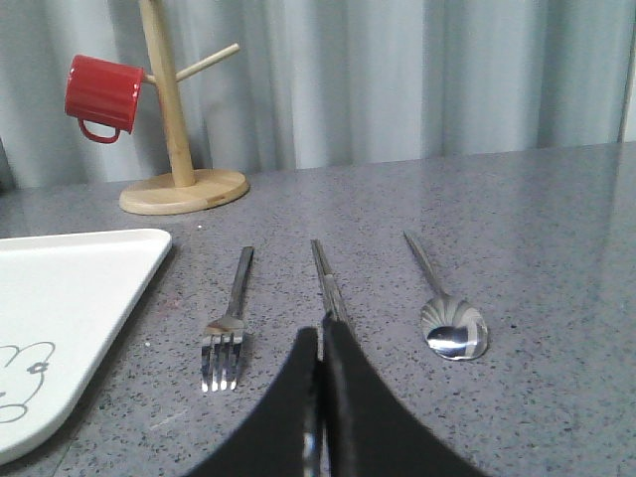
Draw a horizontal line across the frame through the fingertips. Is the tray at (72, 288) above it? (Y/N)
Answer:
Y.
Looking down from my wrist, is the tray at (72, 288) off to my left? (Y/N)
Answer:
Y.
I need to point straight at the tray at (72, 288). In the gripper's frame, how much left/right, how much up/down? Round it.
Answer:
Left 0.19 m, down 0.11 m.
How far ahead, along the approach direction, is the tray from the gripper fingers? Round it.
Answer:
0.24 m.
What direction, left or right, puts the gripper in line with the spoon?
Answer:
Right.
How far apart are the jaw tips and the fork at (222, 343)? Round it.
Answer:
0.18 m.
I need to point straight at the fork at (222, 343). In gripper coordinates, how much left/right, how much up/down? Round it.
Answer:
Left 0.06 m, down 0.09 m.
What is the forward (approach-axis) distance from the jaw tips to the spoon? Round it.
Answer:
0.15 m.
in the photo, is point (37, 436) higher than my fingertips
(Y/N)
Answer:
N.
